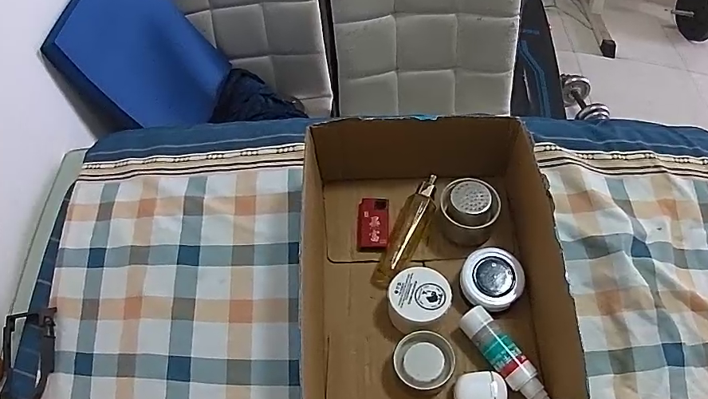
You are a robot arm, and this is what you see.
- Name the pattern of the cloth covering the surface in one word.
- Checked
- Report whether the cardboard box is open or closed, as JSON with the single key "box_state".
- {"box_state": "open"}
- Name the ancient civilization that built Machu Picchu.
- The Inca
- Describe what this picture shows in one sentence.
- An open cardboard box holding a small red item, a slim bottle of amber liquid and several round containers sits on a checked cloth, with light padded panels behind it.
- narrower than 10 centimetres, the small tin at (423, 361)? Write 1 for yes and 0 for no.
- 1
